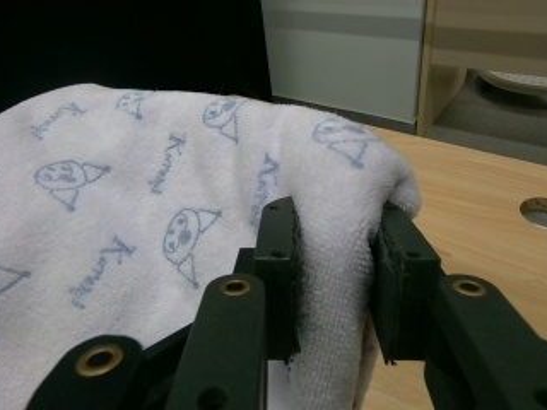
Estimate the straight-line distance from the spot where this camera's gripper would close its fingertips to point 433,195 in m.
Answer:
0.34

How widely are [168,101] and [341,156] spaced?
0.10 meters

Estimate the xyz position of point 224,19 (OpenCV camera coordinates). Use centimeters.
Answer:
(-17.2, -66.4, 133.7)

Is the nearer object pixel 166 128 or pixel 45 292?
pixel 45 292

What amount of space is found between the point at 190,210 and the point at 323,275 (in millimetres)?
53

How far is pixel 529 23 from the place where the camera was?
108.4 cm

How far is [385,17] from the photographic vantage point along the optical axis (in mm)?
1289

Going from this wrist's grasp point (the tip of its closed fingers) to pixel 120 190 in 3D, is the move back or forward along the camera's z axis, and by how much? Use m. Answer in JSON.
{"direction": "forward", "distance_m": 0.024}

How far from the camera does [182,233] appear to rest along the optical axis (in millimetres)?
115

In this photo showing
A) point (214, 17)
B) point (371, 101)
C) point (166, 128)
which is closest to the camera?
point (166, 128)

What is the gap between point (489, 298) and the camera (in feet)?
0.21

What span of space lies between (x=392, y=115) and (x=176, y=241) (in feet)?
5.11

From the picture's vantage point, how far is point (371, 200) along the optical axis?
90mm

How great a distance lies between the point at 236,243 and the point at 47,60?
1135mm

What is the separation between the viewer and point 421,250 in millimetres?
74

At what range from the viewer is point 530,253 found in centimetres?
32.4

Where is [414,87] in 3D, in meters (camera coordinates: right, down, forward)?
(0.547, -0.454, 1.403)

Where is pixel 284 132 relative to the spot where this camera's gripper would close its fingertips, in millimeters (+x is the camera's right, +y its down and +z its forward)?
(-12, -30, 9)

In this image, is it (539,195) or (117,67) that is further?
(117,67)

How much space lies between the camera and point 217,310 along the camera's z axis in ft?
0.21

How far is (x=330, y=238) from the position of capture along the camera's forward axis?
87 millimetres

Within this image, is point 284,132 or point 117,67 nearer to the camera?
point 284,132

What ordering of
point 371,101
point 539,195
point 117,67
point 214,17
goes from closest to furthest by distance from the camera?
1. point 539,195
2. point 117,67
3. point 214,17
4. point 371,101

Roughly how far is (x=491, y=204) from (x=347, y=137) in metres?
0.35

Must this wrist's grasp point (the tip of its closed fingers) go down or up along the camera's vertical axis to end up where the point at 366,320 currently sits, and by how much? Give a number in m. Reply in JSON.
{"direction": "down", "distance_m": 0.021}

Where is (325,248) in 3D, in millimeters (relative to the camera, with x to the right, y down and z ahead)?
(12, 10, 87)

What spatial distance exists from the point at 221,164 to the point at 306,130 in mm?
33
